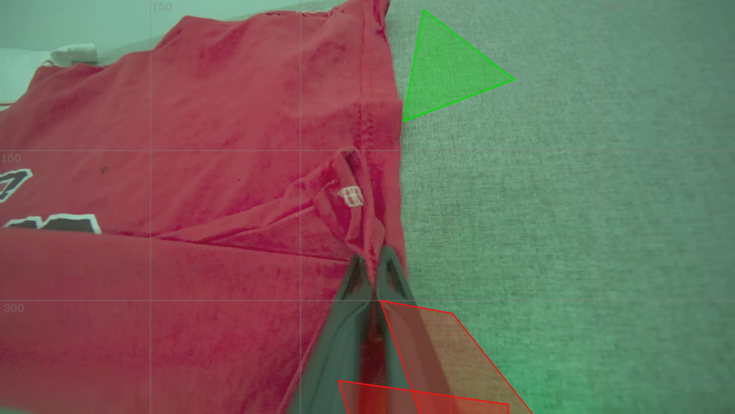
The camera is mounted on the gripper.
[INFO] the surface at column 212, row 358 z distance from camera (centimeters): 9.7
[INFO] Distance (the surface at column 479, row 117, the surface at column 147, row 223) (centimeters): 16.0
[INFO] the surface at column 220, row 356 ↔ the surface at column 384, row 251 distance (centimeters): 6.8
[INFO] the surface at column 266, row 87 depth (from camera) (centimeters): 14.3
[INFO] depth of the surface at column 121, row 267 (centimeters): 11.5
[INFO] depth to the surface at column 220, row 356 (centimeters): 9.7
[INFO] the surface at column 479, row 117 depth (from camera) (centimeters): 13.4
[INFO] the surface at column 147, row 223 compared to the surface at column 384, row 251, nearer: surface at column 384, row 251
